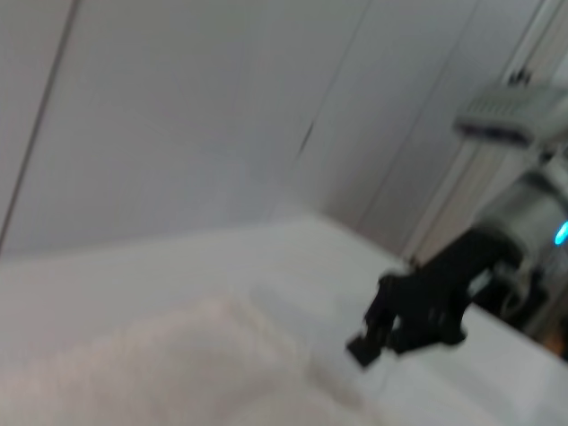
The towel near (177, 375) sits 38 centimetres from the camera.
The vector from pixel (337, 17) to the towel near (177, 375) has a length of 41 centimetres.
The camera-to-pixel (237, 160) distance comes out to 59 centimetres.
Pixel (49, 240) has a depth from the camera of 44 centimetres.
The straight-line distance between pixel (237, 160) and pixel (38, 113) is 24 centimetres.
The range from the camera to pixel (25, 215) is 41 centimetres.
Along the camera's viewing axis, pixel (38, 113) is 38 centimetres out.
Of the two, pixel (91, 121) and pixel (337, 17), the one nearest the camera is pixel (91, 121).
